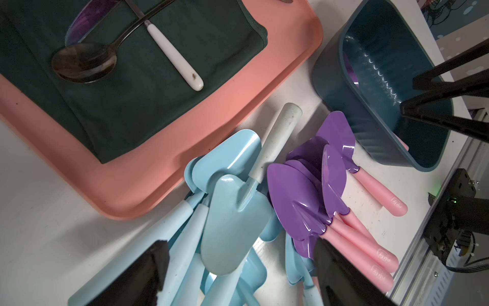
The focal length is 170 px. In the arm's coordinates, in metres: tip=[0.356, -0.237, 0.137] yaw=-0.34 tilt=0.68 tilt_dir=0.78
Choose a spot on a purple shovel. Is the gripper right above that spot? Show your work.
Purple shovel: at (335, 131)
Spot straight below the gripper: (212, 211)
Offset right in the image: about 0.191 m
Offset up in the image: about 0.097 m
Image right, in the arm's axes = (cos(yaw), sin(yaw)) = (cos(-0.34), sin(-0.34)) = (0.943, -0.333)
Image up, in the arm's axes = (-sin(yaw), cos(yaw)) = (0.333, 0.943)
Move = offset right * image right + offset up * image up = 0.191 * (0.943, -0.333) + 0.097 * (0.333, 0.943) = (0.212, 0.028) m
Target = tip + move = (0.356, -0.237) + (0.212, 0.028) = (0.568, -0.209) m
Distance to move = sqrt(0.212^2 + 0.028^2) = 0.214 m
Lined up (within 0.02 m)? 0.214 >= 0.02, so no
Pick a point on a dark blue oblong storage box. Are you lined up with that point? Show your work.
Dark blue oblong storage box: at (377, 41)
Spot straight below the gripper: (212, 211)
Offset right in the image: about 0.287 m
Offset up in the image: about 0.251 m
Image right, in the arm's axes = (cos(yaw), sin(yaw)) = (cos(-0.34), sin(-0.34)) = (0.943, -0.333)
Image up, in the arm's axes = (-sin(yaw), cos(yaw)) = (0.333, 0.943)
Move = offset right * image right + offset up * image up = 0.287 * (0.943, -0.333) + 0.251 * (0.333, 0.943) = (0.354, 0.141) m
Target = tip + move = (0.356, -0.237) + (0.354, 0.141) = (0.710, -0.096) m
Distance to move = sqrt(0.354^2 + 0.141^2) = 0.381 m
Lined up (within 0.02 m)? 0.381 >= 0.02, so no
